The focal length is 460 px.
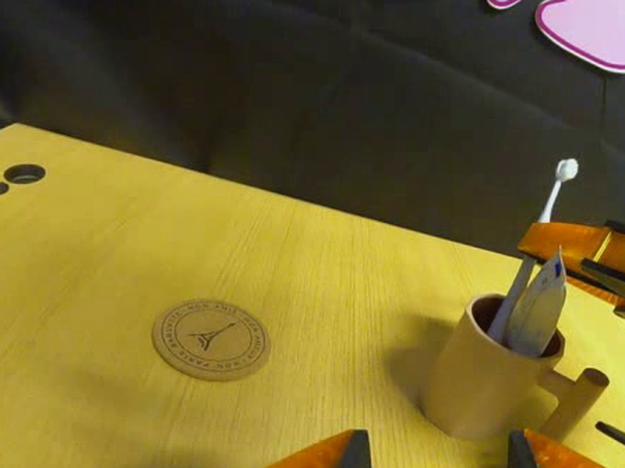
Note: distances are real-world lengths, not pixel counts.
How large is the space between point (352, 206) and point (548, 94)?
30.6 centimetres

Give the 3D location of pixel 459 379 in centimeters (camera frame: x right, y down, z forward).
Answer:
(9.7, 11.6, 28.3)

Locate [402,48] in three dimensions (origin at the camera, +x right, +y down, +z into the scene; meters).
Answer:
(0.086, -0.231, 0.442)

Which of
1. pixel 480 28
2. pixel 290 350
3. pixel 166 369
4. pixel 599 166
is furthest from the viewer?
pixel 599 166

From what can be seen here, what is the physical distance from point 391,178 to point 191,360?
36.6 cm

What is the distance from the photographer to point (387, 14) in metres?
0.42

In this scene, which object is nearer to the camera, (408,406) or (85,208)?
(408,406)

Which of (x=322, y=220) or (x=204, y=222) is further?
(x=322, y=220)

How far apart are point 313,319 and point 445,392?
146 mm

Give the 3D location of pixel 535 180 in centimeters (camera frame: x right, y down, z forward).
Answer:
(28.7, -8.3, 52.7)

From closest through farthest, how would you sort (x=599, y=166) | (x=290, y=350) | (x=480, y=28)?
(x=290, y=350), (x=480, y=28), (x=599, y=166)

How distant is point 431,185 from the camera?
0.56m

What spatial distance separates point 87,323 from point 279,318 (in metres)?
0.17

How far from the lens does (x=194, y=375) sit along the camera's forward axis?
0.30m

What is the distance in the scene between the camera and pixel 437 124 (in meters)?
0.50

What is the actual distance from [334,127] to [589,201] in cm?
36.9

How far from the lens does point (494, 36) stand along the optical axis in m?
0.42

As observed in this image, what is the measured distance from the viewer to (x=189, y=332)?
34.1 cm

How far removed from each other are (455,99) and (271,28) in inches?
9.07

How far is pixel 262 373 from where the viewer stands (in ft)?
1.06

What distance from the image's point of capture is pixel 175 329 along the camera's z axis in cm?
33.8

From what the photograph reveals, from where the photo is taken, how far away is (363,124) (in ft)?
1.69

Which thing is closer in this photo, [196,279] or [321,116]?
[196,279]
